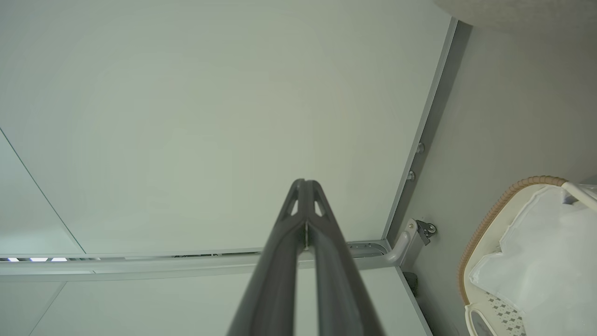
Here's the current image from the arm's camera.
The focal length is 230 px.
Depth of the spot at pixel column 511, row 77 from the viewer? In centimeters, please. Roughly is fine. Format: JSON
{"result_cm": 46}
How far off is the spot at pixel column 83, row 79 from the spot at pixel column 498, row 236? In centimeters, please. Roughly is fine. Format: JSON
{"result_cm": 93}
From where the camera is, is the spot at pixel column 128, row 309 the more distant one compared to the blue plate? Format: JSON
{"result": null}
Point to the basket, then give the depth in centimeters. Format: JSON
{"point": [494, 210], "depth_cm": 36}
